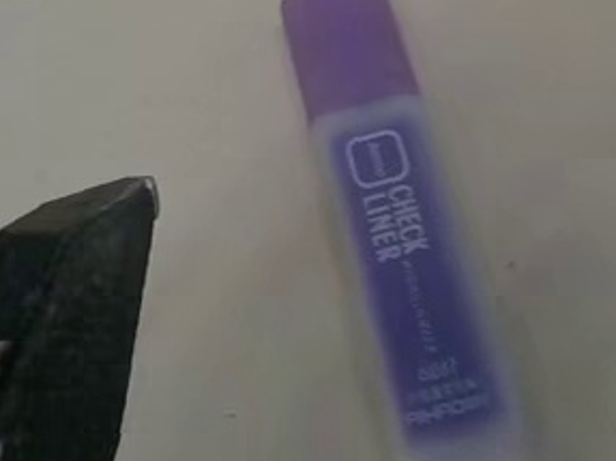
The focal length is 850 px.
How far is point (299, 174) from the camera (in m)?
0.197
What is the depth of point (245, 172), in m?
0.198
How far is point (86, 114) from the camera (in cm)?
21.2
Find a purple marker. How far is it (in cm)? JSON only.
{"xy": [451, 402], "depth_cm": 15.9}
